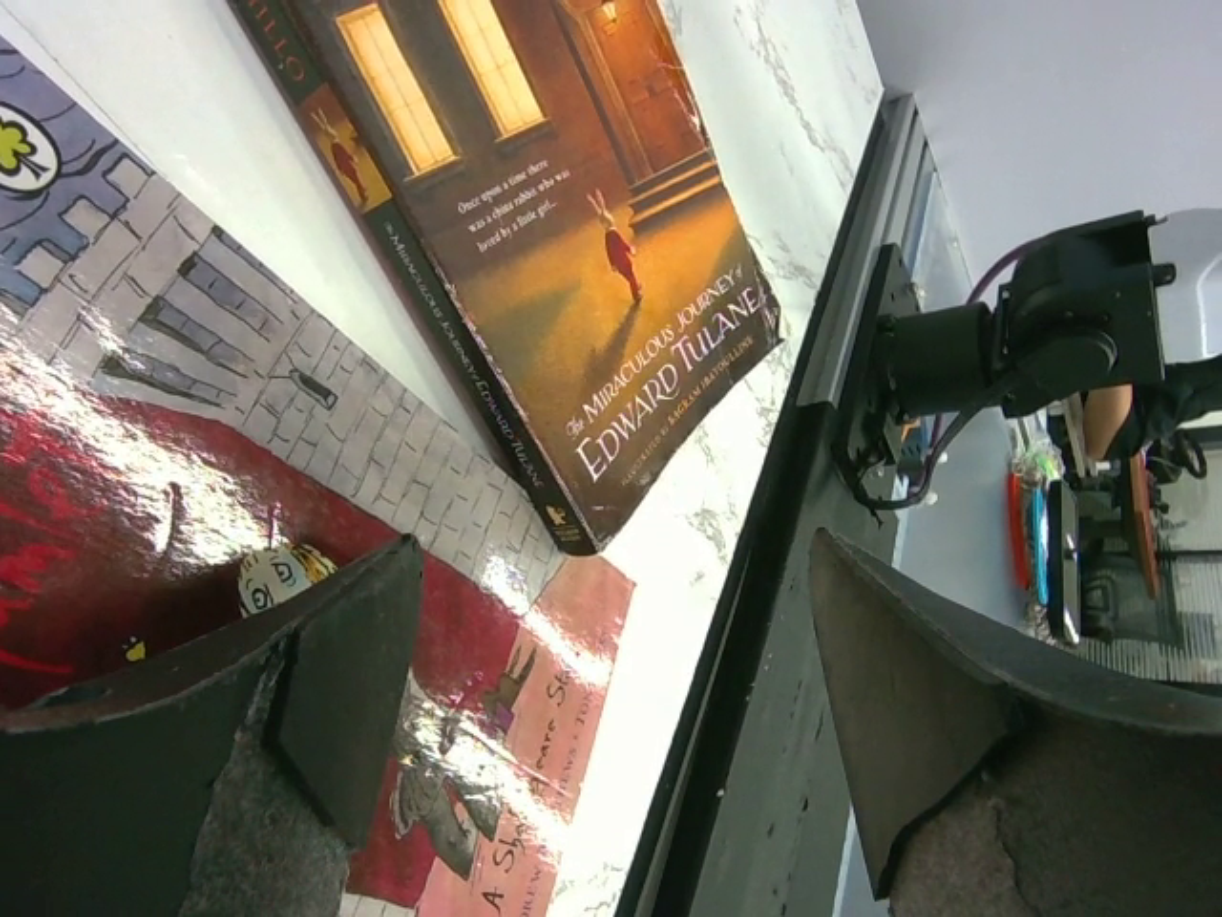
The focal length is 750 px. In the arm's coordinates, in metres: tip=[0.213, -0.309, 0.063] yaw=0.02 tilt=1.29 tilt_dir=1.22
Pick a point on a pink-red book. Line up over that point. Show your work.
Pink-red book: at (480, 767)
Where the gripper would land: (452, 569)
Error right in the picture ≈ 0.013 m
Error up in the picture ≈ -0.046 m
Picture right, in the arm's axes = (cos(yaw), sin(yaw)) = (cos(0.02), sin(0.02)) = (1.000, 0.020)
Picture up, in the arm's axes = (-sin(yaw), cos(yaw)) = (-0.020, 1.000)
Move = error right · picture right + error up · picture up = 0.013 · (1.000, 0.020) + (-0.046) · (-0.020, 1.000) = (0.014, -0.046) m
Goal = tip + move = (0.213, -0.309) + (0.014, -0.046) = (0.227, -0.355) m
Distance to move = √(0.014² + (-0.046)²) = 0.048 m
Lined up before the move (within 0.02 m)? 0.048 ≥ 0.02, so no
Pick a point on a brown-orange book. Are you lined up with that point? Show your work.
Brown-orange book: at (575, 251)
Where the gripper would land: (452, 569)
Error right in the picture ≈ 0.025 m
Error up in the picture ≈ 0.090 m
Picture right, in the arm's axes = (cos(yaw), sin(yaw)) = (cos(0.02), sin(0.02)) = (1.000, 0.020)
Picture up, in the arm's axes = (-sin(yaw), cos(yaw)) = (-0.020, 1.000)
Move = error right · picture right + error up · picture up = 0.025 · (1.000, 0.020) + 0.090 · (-0.020, 1.000) = (0.023, 0.090) m
Goal = tip + move = (0.213, -0.309) + (0.023, 0.090) = (0.236, -0.219) m
Distance to move = √(0.023² + 0.090²) = 0.093 m
Lined up (within 0.02 m)? 0.093 ≥ 0.02, so no
